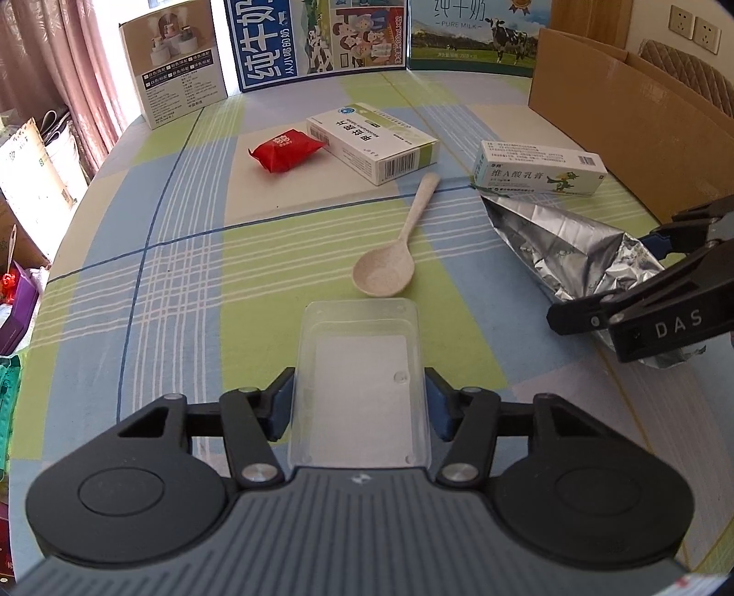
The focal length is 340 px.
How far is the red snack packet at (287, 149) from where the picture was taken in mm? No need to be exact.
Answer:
Approx. 282 mm.
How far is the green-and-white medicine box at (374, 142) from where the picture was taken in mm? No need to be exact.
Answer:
Approx. 276 mm.
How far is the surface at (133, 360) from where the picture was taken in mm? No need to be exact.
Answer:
Approx. 179 mm.
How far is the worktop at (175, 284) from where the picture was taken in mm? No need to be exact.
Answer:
Approx. 218 mm.
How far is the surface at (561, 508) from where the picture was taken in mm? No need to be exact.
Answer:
Approx. 44 mm.
